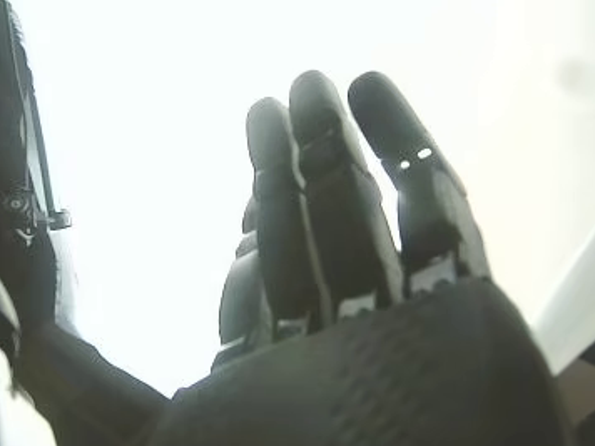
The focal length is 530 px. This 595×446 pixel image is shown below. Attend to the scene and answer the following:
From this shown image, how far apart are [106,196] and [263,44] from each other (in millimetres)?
272

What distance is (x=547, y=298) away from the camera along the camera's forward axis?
0.340 m

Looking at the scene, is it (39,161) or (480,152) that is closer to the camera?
(480,152)

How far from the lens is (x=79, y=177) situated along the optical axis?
1.775 ft

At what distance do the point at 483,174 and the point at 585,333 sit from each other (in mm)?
118

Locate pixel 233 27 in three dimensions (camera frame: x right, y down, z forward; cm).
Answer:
(-4.4, -13.5, 35.3)

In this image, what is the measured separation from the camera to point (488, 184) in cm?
32.1

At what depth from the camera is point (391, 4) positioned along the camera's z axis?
29.3cm

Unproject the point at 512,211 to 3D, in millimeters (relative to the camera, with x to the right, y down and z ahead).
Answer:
(126, -8, 323)

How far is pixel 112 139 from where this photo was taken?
47.8 centimetres

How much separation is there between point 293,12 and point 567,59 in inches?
6.20

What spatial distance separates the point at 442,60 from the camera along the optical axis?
296mm

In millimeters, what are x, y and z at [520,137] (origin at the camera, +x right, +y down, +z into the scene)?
(122, -47, 297)

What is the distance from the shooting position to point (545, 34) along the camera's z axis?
26.3 centimetres

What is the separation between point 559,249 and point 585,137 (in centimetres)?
7.2

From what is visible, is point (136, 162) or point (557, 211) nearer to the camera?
point (557, 211)

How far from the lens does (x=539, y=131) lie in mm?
290

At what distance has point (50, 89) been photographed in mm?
485

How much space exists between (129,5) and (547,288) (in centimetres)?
35.4

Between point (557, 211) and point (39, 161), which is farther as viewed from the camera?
point (39, 161)

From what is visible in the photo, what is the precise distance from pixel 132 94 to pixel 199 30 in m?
0.101
